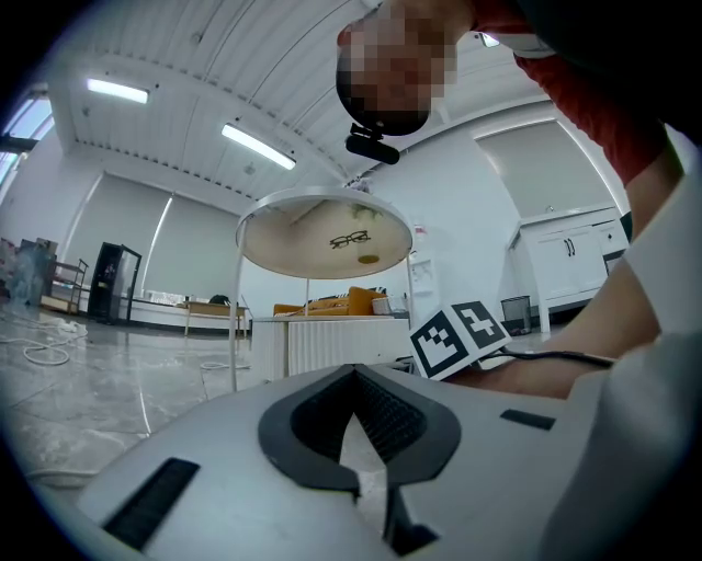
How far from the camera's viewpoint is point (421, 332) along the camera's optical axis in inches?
6.91

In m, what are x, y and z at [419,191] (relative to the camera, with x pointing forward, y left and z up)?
(2.013, -0.918, 1.236)

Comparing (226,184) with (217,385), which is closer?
(217,385)

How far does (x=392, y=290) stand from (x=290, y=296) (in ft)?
7.607

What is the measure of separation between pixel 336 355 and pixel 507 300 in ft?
4.630

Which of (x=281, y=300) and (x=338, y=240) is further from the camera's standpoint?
(x=281, y=300)

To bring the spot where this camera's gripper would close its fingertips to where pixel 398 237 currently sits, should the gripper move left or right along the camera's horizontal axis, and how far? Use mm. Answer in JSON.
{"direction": "right", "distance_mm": 136}

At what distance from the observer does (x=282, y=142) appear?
2052 mm

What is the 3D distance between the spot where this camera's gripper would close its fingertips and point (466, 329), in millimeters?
103

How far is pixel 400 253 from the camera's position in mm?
609

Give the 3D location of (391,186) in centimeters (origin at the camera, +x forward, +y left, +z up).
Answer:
(233.0, -60.1, 146.8)

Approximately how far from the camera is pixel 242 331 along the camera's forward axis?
8.824 feet

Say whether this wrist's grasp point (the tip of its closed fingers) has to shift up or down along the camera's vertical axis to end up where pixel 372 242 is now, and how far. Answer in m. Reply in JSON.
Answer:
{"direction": "up", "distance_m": 0.188}

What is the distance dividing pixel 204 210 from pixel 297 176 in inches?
80.27

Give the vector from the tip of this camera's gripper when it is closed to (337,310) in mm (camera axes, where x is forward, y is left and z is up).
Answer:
(1523, 155, -236)

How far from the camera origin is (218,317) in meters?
2.460

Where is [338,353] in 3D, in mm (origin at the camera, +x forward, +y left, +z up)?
(294, 25, -133)

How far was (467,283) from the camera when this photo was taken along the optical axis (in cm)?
151.6

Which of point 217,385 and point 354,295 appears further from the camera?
point 354,295

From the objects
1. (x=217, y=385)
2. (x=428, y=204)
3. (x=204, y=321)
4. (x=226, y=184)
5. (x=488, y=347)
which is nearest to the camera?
(x=488, y=347)

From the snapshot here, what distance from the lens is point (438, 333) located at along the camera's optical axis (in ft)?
0.511

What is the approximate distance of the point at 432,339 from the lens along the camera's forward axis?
0.524ft

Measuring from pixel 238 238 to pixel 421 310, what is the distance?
1.488 metres

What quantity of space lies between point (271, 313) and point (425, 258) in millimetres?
3117

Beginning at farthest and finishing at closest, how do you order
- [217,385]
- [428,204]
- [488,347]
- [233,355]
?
[428,204], [217,385], [233,355], [488,347]

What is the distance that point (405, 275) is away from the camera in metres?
1.969

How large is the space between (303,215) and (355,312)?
4.023 feet
